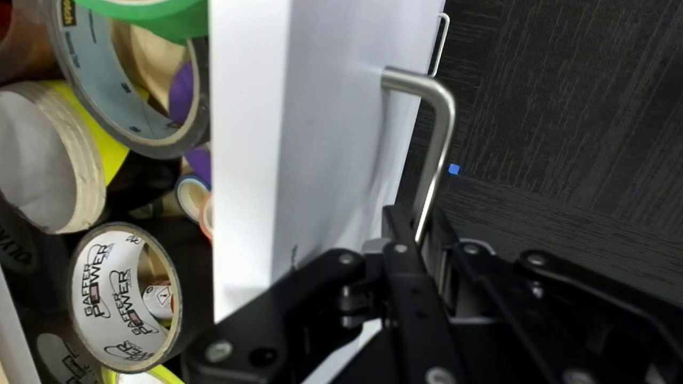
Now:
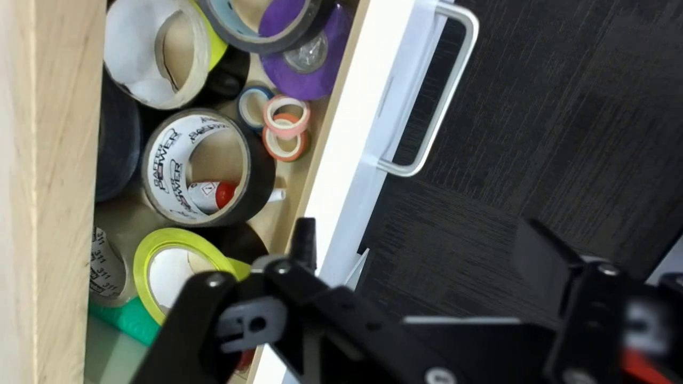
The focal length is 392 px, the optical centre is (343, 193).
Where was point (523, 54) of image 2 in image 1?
[583, 18]
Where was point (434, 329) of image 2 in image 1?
on the gripper
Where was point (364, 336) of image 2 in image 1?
on the gripper
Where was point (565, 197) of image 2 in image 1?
[649, 183]
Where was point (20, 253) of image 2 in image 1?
out of view
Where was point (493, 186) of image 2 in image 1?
[556, 177]
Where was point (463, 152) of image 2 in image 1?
[517, 142]
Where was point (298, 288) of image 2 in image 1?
on the gripper
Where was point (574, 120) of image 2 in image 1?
[656, 90]
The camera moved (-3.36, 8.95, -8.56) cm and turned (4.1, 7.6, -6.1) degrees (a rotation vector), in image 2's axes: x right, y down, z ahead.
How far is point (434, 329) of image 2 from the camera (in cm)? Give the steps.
Same point in image 1: it moves with the camera, so can't triangulate
Estimated depth ≈ 9.2 cm
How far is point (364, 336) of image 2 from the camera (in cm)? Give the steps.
Same point in image 1: it moves with the camera, so can't triangulate
Estimated depth ≈ 8.2 cm
